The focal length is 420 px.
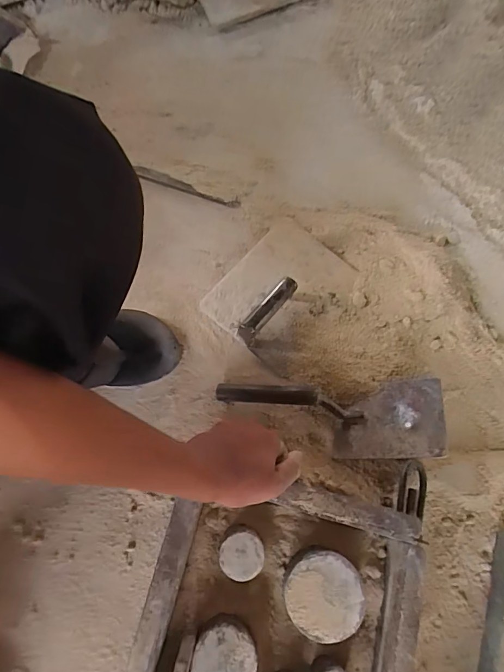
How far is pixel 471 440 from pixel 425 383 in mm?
119

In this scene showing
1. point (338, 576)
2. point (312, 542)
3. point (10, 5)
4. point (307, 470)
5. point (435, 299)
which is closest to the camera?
point (338, 576)

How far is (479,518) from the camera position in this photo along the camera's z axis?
52.4 cm

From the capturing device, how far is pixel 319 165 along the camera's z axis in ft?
2.407

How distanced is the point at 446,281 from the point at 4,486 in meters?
0.647

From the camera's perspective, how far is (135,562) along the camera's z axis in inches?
20.21

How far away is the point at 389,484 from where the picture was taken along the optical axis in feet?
1.728

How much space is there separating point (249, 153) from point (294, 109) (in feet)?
0.341

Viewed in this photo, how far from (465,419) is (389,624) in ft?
0.966

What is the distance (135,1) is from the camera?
0.836 metres

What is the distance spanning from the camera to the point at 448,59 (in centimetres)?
79.7

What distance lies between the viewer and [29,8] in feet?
2.669

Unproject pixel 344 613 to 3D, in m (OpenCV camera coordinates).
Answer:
(0.085, 0.256, 0.389)

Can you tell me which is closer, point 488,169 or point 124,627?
point 124,627

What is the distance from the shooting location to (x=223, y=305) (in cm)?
61.2

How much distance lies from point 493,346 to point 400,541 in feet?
1.098

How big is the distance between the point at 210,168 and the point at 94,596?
642mm

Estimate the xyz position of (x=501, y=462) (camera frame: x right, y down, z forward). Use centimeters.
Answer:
(32.6, 16.5, 55.1)

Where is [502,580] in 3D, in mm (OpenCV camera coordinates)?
(289, 281, 486)

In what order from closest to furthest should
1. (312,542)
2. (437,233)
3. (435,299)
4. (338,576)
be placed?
1. (338,576)
2. (312,542)
3. (435,299)
4. (437,233)

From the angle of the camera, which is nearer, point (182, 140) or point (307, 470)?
point (307, 470)

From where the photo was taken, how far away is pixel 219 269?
2.150ft

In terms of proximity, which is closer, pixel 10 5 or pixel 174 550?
pixel 174 550
